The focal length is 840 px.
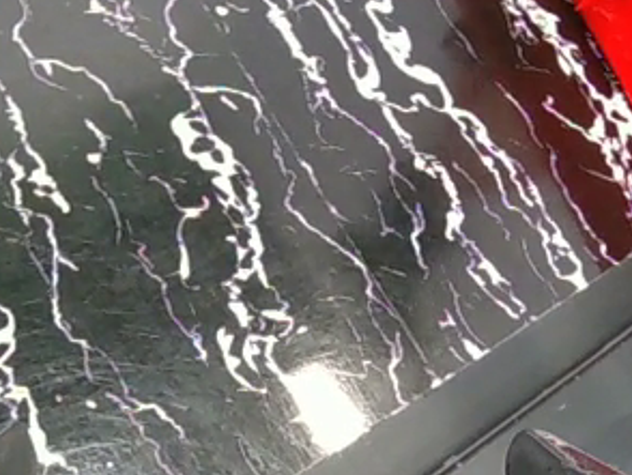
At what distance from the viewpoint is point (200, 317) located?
0.427 metres

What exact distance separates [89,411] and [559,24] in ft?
1.505

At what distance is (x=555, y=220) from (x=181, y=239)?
0.258 meters

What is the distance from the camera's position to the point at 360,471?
0.426 meters

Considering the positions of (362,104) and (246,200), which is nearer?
(246,200)

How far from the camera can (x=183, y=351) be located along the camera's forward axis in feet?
1.359

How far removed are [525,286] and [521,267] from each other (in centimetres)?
1.3

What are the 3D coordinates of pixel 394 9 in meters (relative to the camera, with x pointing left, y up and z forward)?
(-0.051, 0.149, 0.583)

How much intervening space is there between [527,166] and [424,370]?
0.586 feet

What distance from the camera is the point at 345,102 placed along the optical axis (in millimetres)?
530

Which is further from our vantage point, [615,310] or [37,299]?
[615,310]

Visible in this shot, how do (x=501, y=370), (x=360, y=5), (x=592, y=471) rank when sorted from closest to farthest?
(x=592, y=471) → (x=501, y=370) → (x=360, y=5)

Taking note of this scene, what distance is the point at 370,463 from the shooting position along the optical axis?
0.431 meters

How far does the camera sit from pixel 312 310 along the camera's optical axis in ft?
1.494

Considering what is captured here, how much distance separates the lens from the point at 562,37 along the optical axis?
0.645 metres

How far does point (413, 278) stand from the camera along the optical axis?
0.494 metres

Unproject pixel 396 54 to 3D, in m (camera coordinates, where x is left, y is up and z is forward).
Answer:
(-0.052, 0.117, 0.566)

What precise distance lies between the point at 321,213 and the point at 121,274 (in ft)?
0.410

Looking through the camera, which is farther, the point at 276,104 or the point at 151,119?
the point at 276,104

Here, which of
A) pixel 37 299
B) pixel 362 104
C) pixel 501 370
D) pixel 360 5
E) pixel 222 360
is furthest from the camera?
pixel 360 5

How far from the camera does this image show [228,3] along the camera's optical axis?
0.525 m

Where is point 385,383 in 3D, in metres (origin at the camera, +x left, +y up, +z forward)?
(-0.038, -0.080, 0.455)

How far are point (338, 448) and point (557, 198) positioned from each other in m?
0.248
